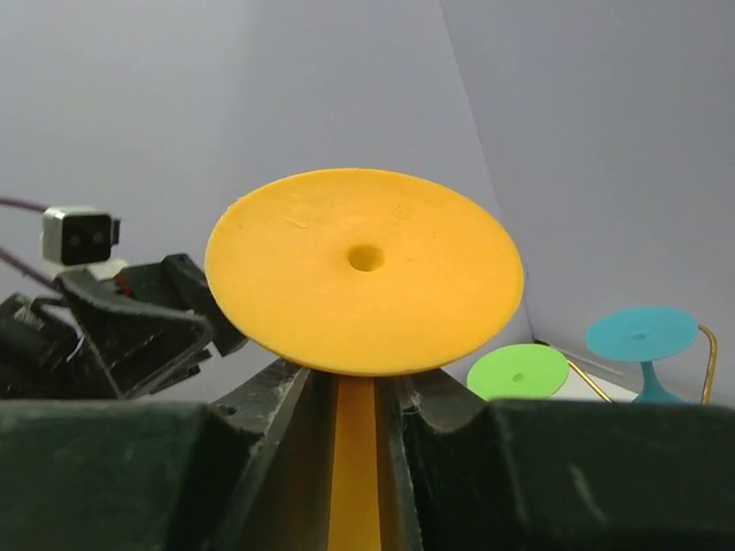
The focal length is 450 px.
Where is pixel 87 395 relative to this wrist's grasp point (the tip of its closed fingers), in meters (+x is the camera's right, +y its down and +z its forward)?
(-0.214, 0.078, 0.200)

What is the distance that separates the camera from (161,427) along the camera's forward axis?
3.2 centimetres

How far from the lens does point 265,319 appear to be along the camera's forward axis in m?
0.10

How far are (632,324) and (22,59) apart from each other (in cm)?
75.8

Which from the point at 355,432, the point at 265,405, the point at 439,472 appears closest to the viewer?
the point at 439,472

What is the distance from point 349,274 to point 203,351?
11.50 inches

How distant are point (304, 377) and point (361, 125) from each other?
71.7 centimetres

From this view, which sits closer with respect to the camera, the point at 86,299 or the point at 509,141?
the point at 86,299

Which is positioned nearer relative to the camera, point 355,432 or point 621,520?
point 621,520

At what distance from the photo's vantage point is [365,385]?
10.7cm

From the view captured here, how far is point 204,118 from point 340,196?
0.62 metres

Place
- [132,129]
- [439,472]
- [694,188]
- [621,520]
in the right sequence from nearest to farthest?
[621,520] → [439,472] → [694,188] → [132,129]

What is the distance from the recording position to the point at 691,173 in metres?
0.55

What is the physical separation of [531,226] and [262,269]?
2.691 feet

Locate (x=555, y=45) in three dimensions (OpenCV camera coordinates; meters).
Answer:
(0.267, -0.317, 0.624)

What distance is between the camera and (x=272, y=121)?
70.1 centimetres

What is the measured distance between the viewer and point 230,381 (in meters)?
0.75

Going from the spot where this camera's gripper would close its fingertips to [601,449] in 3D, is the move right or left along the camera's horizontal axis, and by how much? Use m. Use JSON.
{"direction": "right", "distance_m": 0.019}

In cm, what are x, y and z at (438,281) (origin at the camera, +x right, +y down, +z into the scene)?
(1.7, 0.2, 10.3)

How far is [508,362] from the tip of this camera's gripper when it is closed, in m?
0.24

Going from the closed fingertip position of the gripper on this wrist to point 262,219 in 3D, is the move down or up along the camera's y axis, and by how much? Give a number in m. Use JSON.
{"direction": "up", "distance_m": 0.032}

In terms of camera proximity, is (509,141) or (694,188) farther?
(509,141)

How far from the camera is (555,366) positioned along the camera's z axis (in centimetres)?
32.7

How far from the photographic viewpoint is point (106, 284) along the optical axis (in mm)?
330

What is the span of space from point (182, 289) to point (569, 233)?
650 millimetres

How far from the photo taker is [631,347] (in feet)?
1.07

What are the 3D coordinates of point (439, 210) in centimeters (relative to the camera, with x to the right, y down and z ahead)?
(2.0, -1.7, 12.2)
